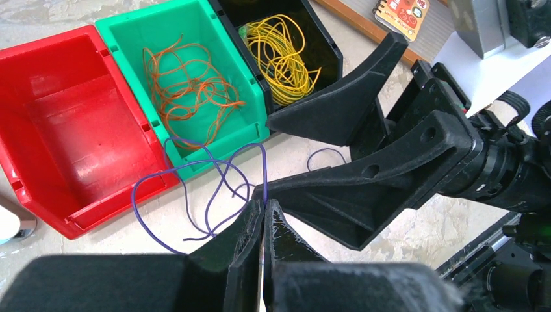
[request] Please compute the straight-line distance between pixel x=256, y=242 and the red bin at pixel x=65, y=117. (Unit: centimeters) Number only.
[reply] 34.9
[request] Depth reading at pixel x=454, y=207? (Unit: centimeters) Number only.
[reply] 44.2
[request] how much farther is the red bin at pixel x=65, y=117 compared to pixel x=256, y=242
(Unit: centimeters) Number only.
[reply] 23.7
[request] need distance pixel x=131, y=216 to pixel x=224, y=177
(Unit: centimeters) Number only.
[reply] 11.6
[request] depth from camera for pixel x=131, y=216
(Unit: centimeters) Number only.
[reply] 32.3
[request] Can you see whether pixel x=481, y=54 or pixel x=224, y=177 is farther from the camera?
[reply] pixel x=224, y=177
